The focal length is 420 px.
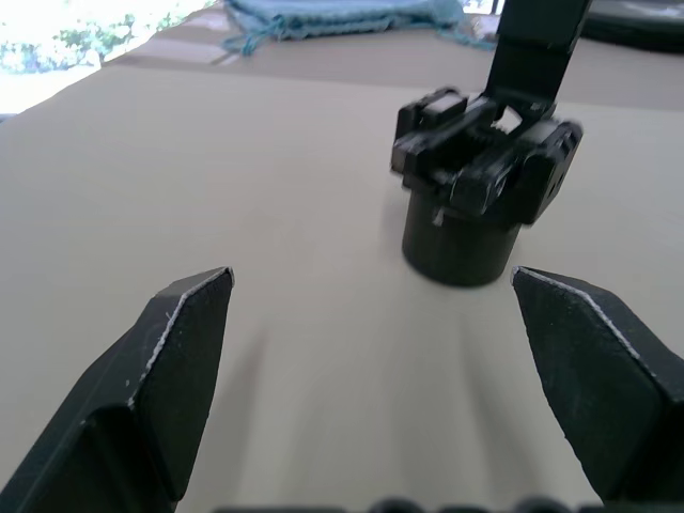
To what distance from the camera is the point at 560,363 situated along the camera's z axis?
82 millimetres

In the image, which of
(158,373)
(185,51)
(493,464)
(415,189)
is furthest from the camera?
(185,51)

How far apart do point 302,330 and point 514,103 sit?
0.414ft

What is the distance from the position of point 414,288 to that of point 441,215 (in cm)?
3.1

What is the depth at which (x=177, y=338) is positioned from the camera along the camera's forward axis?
70mm

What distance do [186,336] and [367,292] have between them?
101 millimetres

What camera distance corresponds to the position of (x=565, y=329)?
0.263 ft

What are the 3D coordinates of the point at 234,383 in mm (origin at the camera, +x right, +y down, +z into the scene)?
(-33, 42, 132)

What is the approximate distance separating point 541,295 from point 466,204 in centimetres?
5.5

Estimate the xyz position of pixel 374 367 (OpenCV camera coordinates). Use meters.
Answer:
(0.011, 0.038, 0.137)

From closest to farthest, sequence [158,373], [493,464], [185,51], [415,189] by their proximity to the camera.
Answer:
[158,373] → [493,464] → [415,189] → [185,51]

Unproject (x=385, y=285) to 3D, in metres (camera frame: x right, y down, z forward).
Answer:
(0.018, 0.015, 0.170)

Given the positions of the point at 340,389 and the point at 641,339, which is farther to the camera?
the point at 340,389

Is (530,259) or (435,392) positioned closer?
(435,392)

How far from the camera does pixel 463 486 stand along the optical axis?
0.354 ft

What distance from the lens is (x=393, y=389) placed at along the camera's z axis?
0.429ft

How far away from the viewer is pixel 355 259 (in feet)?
0.598

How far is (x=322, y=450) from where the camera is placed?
0.379 feet

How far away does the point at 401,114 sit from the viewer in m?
0.163

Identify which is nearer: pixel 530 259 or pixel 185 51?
pixel 530 259

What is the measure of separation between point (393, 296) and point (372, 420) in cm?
5.4

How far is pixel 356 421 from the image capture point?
0.401 ft
